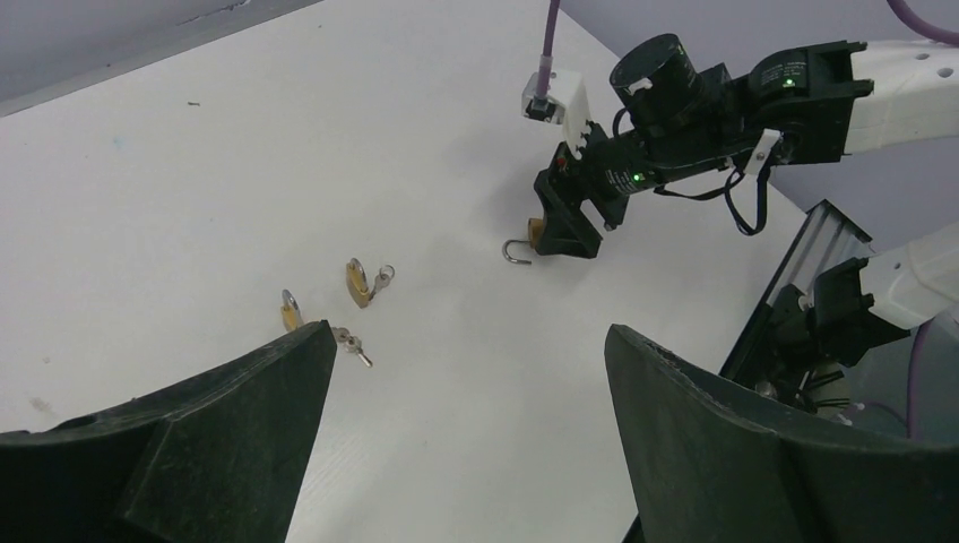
Lining my fingers up with the key at (354, 345) takes a sideways move of 5 inches to the left.
From the viewpoint of this photo, the key at (354, 345) is 18 inches away.
